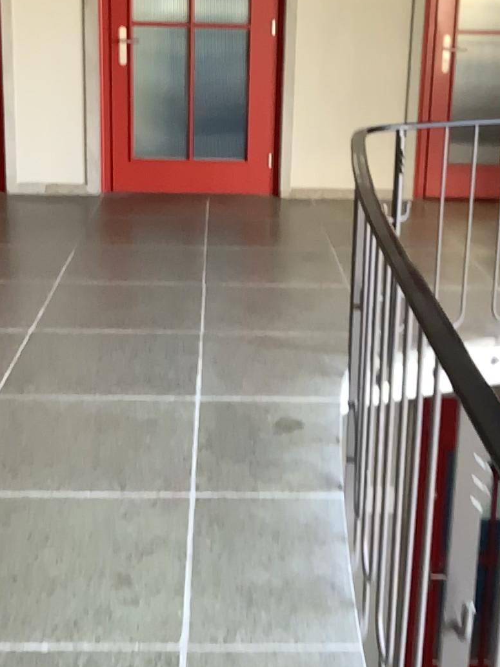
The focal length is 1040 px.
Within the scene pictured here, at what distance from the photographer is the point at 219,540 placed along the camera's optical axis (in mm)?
2762

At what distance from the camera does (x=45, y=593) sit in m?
2.53

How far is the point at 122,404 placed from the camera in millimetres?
3570

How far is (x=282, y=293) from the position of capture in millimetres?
4738

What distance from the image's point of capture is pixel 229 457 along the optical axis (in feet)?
10.5

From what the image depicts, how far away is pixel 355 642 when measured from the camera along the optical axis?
237 centimetres

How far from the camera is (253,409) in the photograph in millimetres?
3563

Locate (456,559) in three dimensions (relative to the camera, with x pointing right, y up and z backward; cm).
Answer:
(29, -32, -149)

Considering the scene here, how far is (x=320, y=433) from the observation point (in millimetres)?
3377

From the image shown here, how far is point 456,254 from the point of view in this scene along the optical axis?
4430mm

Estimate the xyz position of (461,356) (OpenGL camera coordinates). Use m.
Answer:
(0.32, -0.03, -1.56)
